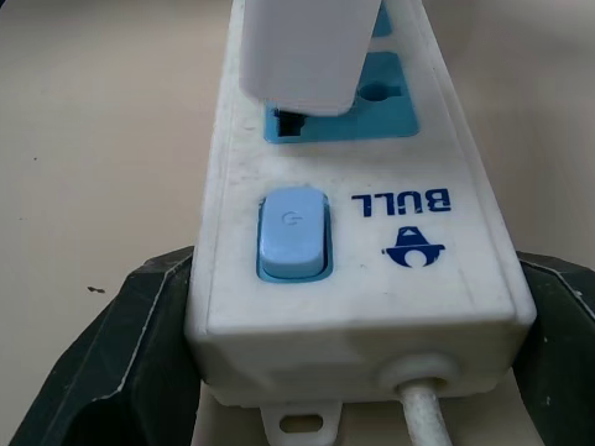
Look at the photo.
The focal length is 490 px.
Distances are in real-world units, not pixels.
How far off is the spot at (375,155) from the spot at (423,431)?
4.9 centimetres.
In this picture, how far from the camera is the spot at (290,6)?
7.4 centimetres.
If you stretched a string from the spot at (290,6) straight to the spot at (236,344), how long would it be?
5.2 centimetres.
